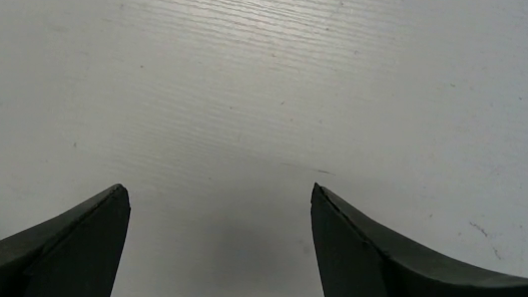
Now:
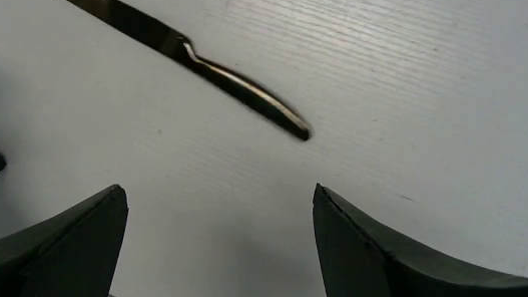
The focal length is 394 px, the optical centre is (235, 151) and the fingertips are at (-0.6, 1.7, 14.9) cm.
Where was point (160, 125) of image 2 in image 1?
[75, 138]
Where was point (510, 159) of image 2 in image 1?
[407, 121]
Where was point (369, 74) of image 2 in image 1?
[271, 60]
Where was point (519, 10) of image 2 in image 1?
out of view
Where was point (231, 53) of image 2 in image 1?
[135, 56]
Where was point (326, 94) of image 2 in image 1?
[233, 85]
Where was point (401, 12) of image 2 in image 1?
out of view
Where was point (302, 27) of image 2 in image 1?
[200, 22]
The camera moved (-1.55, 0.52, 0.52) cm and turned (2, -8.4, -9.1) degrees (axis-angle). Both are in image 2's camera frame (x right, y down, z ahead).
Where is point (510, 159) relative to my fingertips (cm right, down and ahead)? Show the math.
Same point in image 1: (407, 121)
Lens distortion: small, but there's too little parallax to triangulate reliably
Depth by eye: about 23.3 cm
Right of the camera: about 16.5 cm
Down from the camera: about 0.4 cm
From the fingertips = (right, down, depth) - fingertips = (16.5, 0.4, 23.3) - (-0.6, 1.7, 14.9) = (17.1, -1.3, 8.4) cm
Is that point where the fingertips would close? no
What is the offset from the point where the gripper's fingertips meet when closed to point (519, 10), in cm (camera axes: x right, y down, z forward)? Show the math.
Same point in image 1: out of view, so can't triangulate
Depth by eye: about 22.4 cm
Right of the camera: about 16.4 cm
Down from the camera: about -8.1 cm
From the fingertips = (right, down, depth) - fingertips = (16.4, -8.1, 22.4) - (-0.6, 1.7, 14.9) = (17.0, -9.8, 7.5) cm
Is that point where the fingertips would close? no
